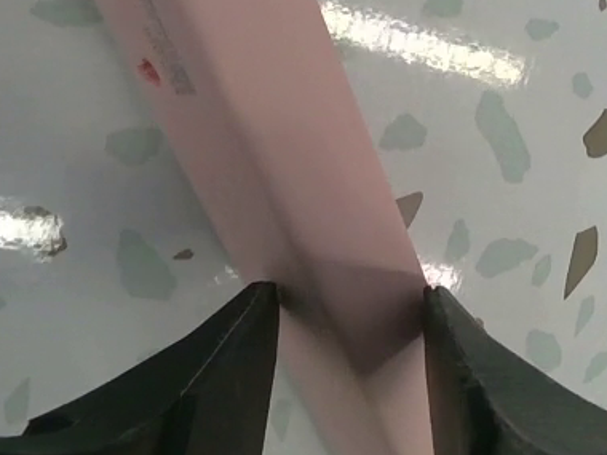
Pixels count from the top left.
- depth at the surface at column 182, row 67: 0.120 m
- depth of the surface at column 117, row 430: 0.073 m
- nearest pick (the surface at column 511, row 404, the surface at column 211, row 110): The surface at column 511, row 404
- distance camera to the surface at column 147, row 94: 0.151 m
